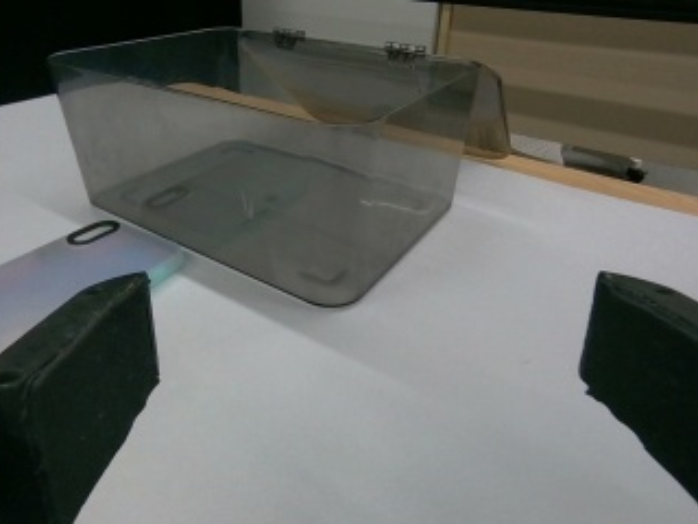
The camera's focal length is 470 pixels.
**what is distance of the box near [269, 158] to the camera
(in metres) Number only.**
0.217

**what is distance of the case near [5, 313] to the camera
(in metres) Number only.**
0.231

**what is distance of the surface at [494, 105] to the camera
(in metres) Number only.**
0.364

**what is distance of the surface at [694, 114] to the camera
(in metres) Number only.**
1.167

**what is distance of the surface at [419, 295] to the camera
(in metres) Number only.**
0.263

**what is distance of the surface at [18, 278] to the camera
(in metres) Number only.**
0.255

